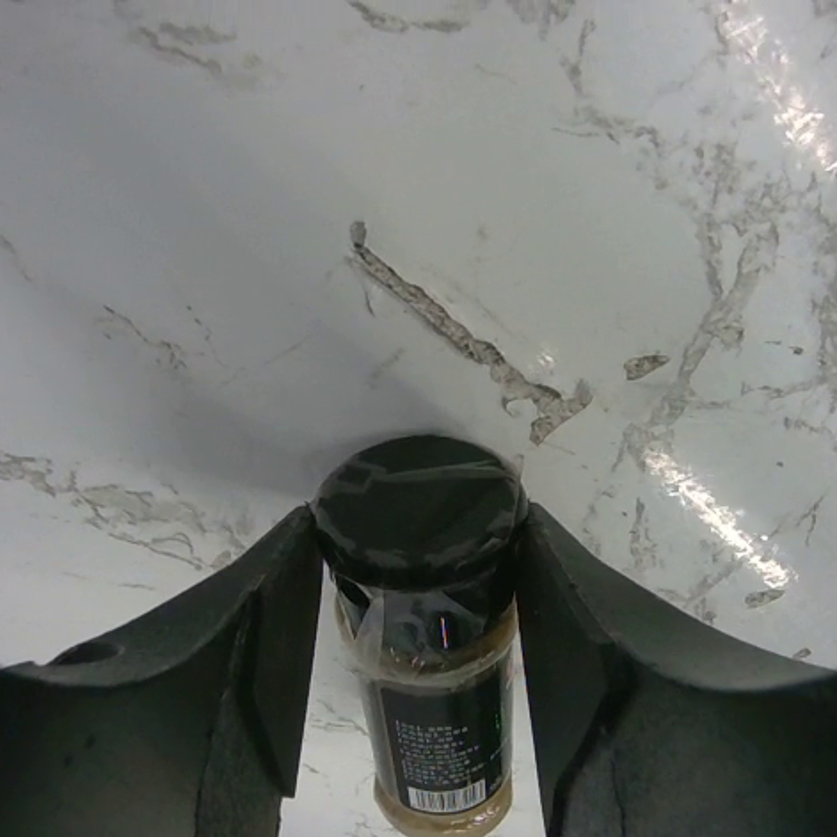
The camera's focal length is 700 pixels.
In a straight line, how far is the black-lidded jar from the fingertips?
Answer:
17 mm
